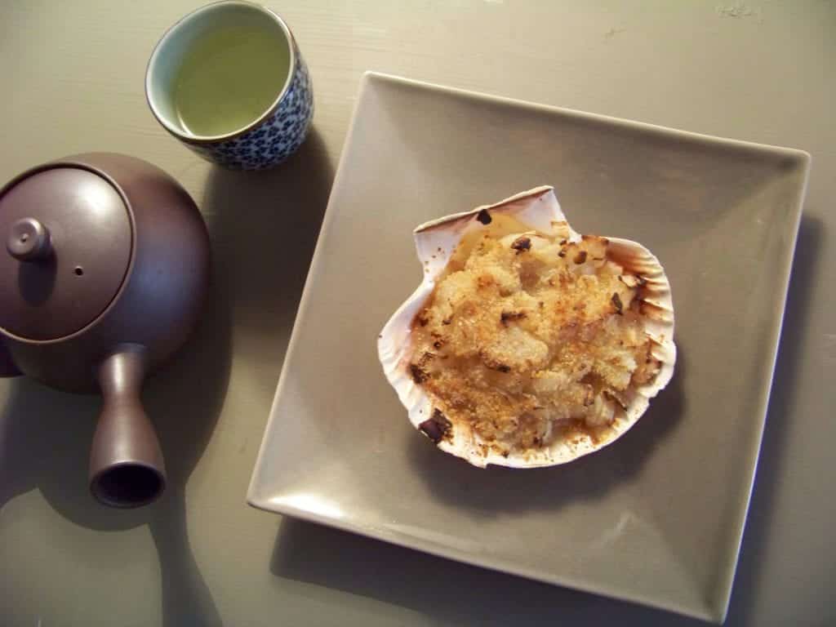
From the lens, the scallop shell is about 38.5cm away.
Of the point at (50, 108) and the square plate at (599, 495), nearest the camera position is the square plate at (599, 495).
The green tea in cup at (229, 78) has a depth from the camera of 40.2cm.
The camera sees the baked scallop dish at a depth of 37.6cm.
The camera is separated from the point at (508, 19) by 43.8cm.
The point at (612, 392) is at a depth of 38.2cm.
